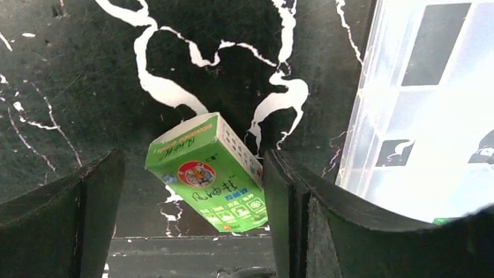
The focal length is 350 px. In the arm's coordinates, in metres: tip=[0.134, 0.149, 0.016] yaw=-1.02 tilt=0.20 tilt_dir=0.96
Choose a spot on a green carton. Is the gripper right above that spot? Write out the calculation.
Green carton: at (198, 159)
Going straight down, the gripper lands at: (193, 155)
Error right in the picture ≈ 0.004 m
Error up in the picture ≈ 0.014 m
Picture right, in the arm's axes = (cos(yaw), sin(yaw)) = (cos(-1.02), sin(-1.02)) = (0.523, -0.852)
Picture up, in the arm's axes = (-sin(yaw), cos(yaw)) = (0.852, 0.523)
Move = error right × picture right + error up × picture up = 0.004 × (0.523, -0.852) + 0.014 × (0.852, 0.523) = (0.014, 0.004) m
New position = tip + move = (0.134, 0.149) + (0.014, 0.004) = (0.148, 0.153) m
Distance to move = √(0.014² + 0.004²) = 0.015 m
Lined up (within 0.02 m)? 0.015 < 0.02, so yes
